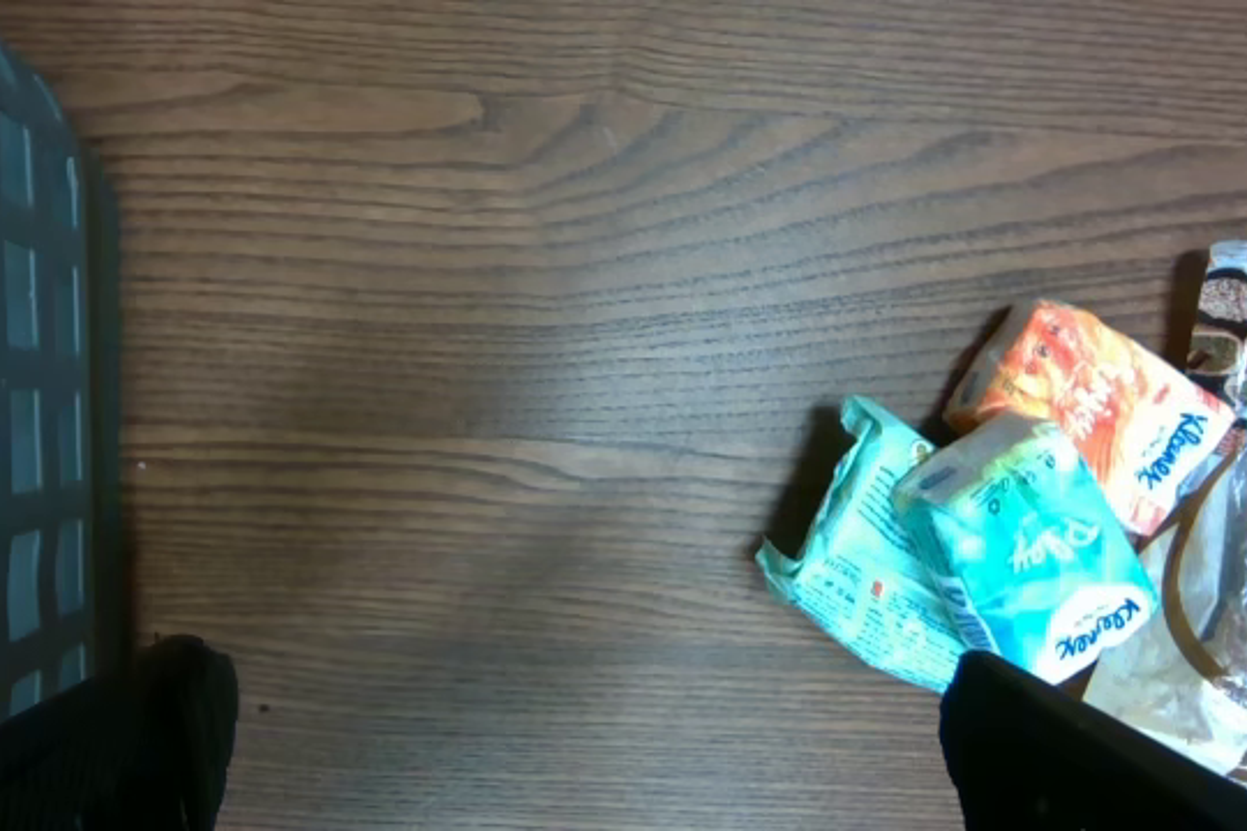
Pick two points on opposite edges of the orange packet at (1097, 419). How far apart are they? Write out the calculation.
True size ~ 7.8 cm
Endpoints: (985, 347), (1185, 476)
Apparent size = sqrt((1185 - 985)**2 + (476 - 347)**2) = 238 px
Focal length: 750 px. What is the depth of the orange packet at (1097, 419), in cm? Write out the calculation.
Distance = focal length * true size / apparent size = 750 * 7.8 / 238 = 24.6 cm
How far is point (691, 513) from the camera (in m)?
0.271
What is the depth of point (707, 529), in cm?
27.1
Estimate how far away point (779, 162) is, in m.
0.272
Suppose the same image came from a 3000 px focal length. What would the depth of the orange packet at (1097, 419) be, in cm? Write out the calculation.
Distance = focal length * true size / apparent size = 3000 * 7.8 / 238 = 98.3 cm
